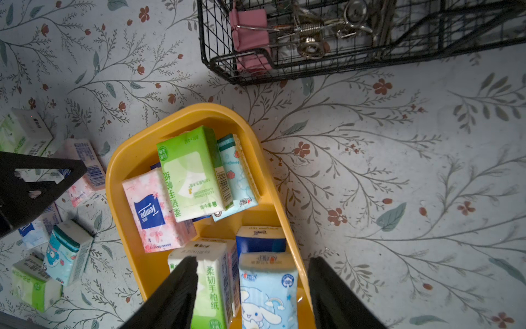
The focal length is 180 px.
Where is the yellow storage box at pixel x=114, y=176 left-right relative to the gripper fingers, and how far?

left by 14.5 cm

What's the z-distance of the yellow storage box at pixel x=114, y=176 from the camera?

approx. 18.9 cm

